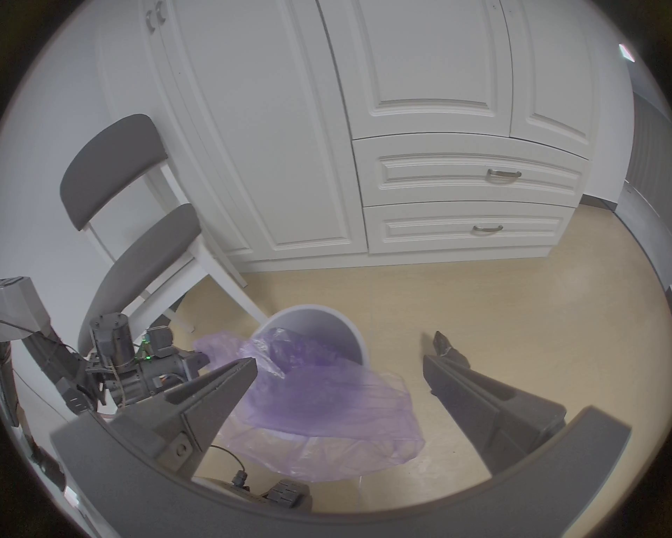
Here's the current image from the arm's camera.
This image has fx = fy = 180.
1. Estimate, in the real 3D scene, the distance from the spot at column 375, row 261 to the spot at column 227, row 341.
53.9 cm
2. Using depth, how far is the spot at column 299, row 283 from the spot at column 203, row 214?
46.5 cm
3. How much is the distance from the spot at column 406, row 109 to the spot at column 251, row 253?
70.3 cm
4. Check the photo: how much farther is the spot at column 375, row 261 than the spot at column 406, row 109?
37.2 cm
5. Give the depth of the spot at column 227, row 341 relative to the camera.
27.5 cm
6. What's the range from the camera to the spot at column 203, row 214?
57.2 cm
7. Say whether the spot at column 403, row 308 is located less than 37 cm from the camera that shot this. True or false?
false
